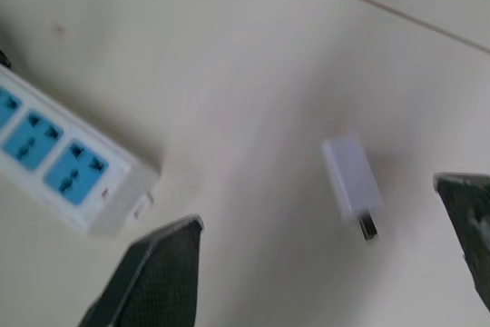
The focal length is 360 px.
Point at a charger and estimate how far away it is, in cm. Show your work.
Location: (351, 184)
Edges: (338, 136), (372, 238)
Size in pixels = sqrt((372 - 338)^2 + (238 - 136)^2) = 108 px
True size ≈ 6.9 cm
Distance = focal length * true size / size in pixels = 360 * 6.9 / 108 = 23.0 cm
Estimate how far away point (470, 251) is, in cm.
8.3
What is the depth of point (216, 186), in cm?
22.9
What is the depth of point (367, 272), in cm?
20.8
